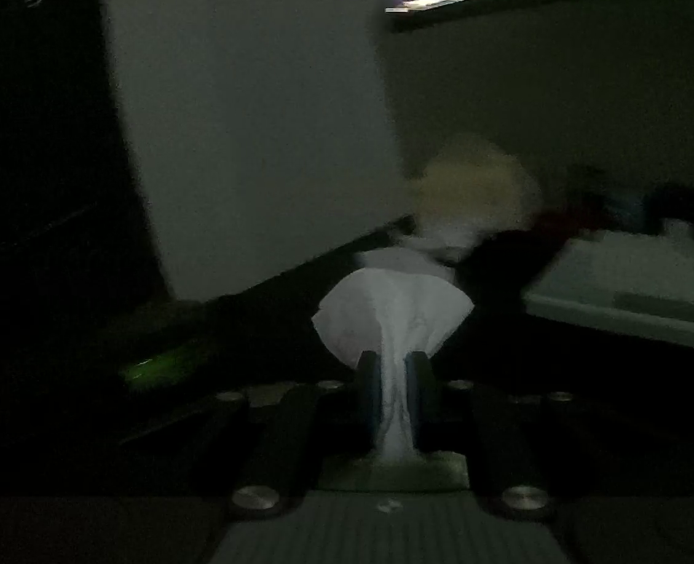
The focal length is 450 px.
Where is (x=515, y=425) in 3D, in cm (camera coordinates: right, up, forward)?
(2.8, -2.4, 7.1)

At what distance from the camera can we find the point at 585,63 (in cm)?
46.8

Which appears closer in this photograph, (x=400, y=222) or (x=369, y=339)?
(x=369, y=339)

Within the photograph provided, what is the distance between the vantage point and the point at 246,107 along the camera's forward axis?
3.065 feet

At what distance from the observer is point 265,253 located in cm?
109.8

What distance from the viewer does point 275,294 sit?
488 mm

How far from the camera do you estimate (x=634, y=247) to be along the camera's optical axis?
14.23 inches

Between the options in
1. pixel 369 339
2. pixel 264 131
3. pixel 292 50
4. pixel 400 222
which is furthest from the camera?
pixel 264 131

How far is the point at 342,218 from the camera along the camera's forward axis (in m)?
0.878

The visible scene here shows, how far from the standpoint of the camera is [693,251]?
0.323 metres

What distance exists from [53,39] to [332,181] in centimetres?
80.5

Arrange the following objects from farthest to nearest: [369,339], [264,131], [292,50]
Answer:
[264,131], [292,50], [369,339]

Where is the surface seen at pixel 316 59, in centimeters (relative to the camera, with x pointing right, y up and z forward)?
(-6.2, 39.6, 75.8)

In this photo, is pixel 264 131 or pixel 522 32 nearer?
pixel 522 32

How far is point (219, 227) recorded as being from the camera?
109.3cm

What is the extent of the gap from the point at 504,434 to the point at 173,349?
0.373 meters

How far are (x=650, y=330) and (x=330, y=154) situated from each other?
2.188 feet

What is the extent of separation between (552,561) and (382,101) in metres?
0.741

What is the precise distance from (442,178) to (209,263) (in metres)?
0.748

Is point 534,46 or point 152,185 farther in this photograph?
point 152,185

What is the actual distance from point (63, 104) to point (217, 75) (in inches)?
15.59

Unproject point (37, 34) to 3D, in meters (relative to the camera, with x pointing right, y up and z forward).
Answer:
(-0.788, 0.582, 0.824)

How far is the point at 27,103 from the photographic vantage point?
85.7 cm
